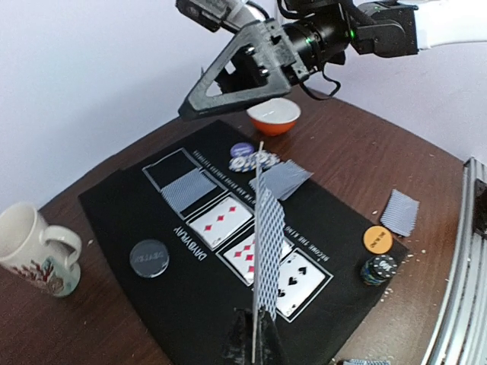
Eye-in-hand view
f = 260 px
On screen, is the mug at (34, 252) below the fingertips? No.
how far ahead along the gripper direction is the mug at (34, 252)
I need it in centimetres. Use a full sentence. The approach depth from the fingertips to the mug at (34, 252) is about 10.8 centimeters.
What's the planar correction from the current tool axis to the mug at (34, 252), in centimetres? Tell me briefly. It's 26.6 centimeters left and 7.8 centimeters down.
